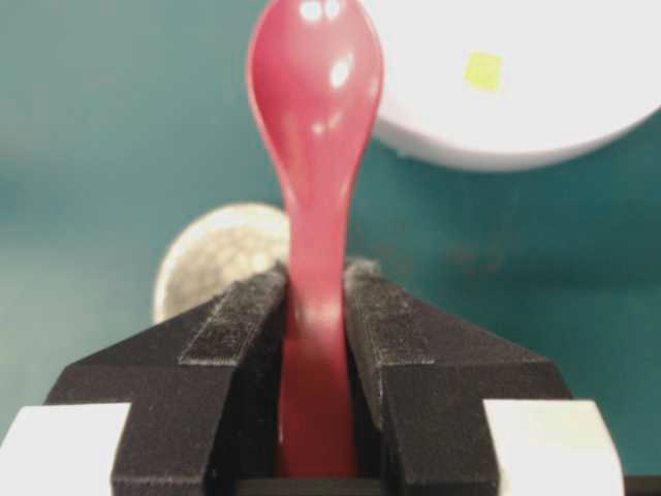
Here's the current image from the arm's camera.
**Grasp planning: width of the block @ 482,70? Answer in a sentence.**
The block @ 482,70 has a width of 0.5 inches.

**Estimate the distance from the camera to the block @ 482,70. Answer in a sentence.**
The block @ 482,70 sits 10.8 inches from the camera.

**What depth would a depth sensor at the camera report for the bowl @ 558,115? Answer in a sentence.**
The bowl @ 558,115 is at a depth of 10.6 inches.

**need distance the bowl @ 558,115 to the block @ 482,70
Tell me briefly.**
Straight-line distance, the bowl @ 558,115 to the block @ 482,70: 1.4 inches.

